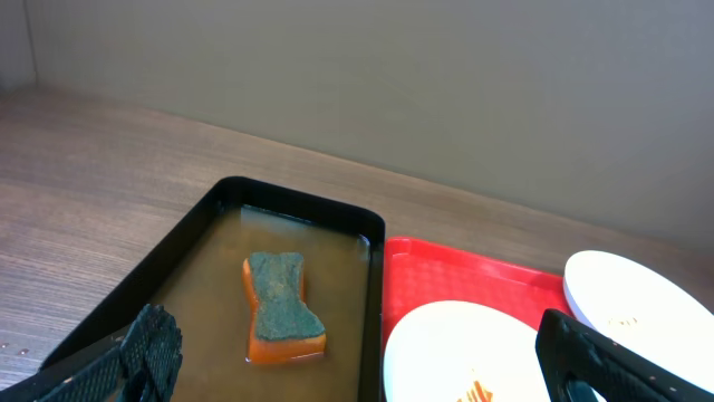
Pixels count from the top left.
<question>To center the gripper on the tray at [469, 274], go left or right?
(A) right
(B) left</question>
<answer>(A)</answer>
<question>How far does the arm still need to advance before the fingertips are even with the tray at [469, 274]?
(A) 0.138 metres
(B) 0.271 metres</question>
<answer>(B)</answer>
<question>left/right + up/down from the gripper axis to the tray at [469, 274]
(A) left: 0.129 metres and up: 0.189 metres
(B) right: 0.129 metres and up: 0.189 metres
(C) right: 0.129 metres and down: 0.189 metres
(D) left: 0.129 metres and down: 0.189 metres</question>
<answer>(C)</answer>
